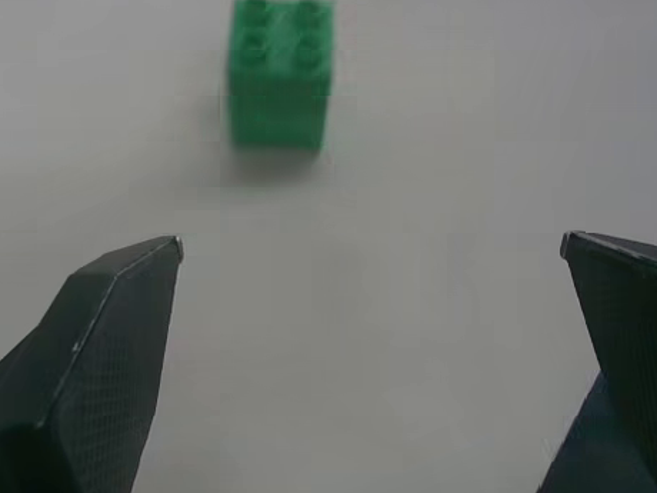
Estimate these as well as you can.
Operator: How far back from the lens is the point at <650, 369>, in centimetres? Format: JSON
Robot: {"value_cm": 7.8}
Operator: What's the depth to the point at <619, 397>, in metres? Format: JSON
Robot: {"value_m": 0.088}
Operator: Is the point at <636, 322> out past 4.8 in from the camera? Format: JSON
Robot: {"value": false}
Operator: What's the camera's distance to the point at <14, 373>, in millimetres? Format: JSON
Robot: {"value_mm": 61}
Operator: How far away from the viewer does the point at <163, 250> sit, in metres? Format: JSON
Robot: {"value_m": 0.092}
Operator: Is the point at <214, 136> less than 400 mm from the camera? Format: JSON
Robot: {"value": true}
